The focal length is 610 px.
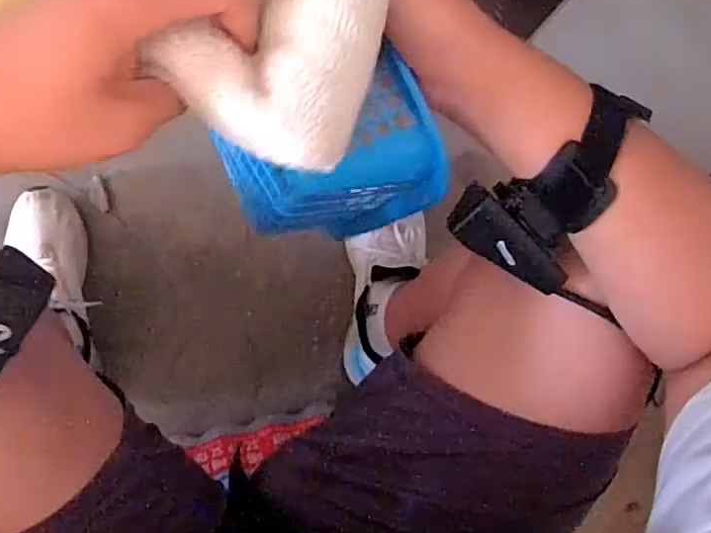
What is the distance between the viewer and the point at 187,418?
0.79 metres

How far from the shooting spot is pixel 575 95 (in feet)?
0.89

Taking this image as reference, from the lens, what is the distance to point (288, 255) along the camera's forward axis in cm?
81.5

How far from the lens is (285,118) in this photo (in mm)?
206

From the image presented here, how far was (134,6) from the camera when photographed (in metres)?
0.18

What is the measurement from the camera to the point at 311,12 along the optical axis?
0.682 feet
